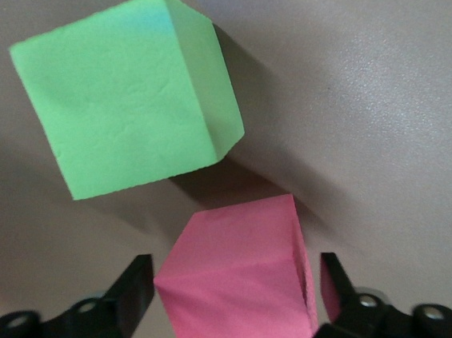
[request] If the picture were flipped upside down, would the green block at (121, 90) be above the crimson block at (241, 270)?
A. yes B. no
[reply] B.
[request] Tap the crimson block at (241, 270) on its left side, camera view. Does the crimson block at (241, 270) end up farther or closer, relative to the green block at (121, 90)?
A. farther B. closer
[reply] A.
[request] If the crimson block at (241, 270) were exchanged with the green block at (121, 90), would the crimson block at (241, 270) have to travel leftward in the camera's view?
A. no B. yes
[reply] B.
